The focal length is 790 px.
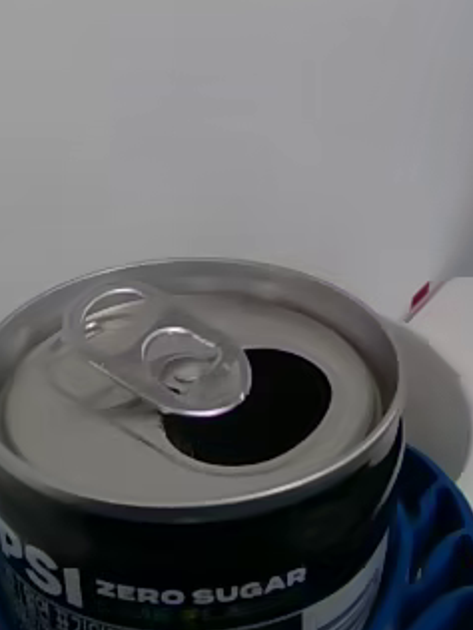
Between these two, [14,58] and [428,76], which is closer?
[14,58]

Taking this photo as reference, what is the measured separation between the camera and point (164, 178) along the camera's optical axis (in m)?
0.481

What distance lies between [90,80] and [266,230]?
0.233 m

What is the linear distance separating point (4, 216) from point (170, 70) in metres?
0.134

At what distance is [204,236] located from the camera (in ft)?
1.771

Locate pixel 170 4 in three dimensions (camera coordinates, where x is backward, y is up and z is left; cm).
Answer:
(-42.3, 17.6, 3.7)

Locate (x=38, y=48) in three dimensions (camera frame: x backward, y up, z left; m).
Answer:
(-0.364, 0.129, 0.096)

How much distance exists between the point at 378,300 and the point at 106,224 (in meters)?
0.426

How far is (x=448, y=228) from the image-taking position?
0.879 metres

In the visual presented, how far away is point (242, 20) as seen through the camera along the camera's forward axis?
47.8 centimetres

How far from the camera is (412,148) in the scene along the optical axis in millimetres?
742

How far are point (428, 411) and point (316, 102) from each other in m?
0.236

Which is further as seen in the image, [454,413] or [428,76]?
[428,76]

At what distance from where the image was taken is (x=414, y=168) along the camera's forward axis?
76.2 centimetres

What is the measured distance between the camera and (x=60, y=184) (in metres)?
0.414

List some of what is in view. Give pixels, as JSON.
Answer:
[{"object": "can", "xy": [190, 483]}]

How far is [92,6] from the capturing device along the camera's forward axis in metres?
0.379
